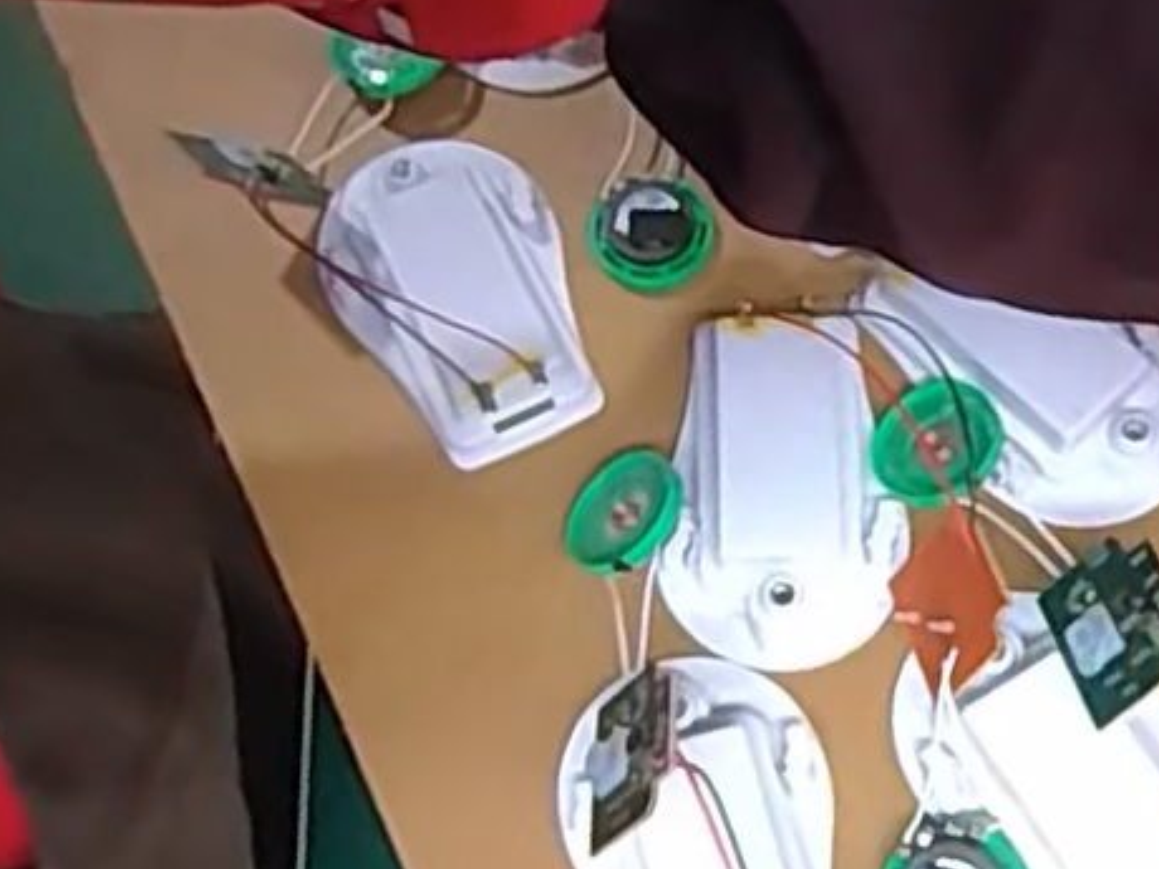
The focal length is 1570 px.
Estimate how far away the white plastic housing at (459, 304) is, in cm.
35.0
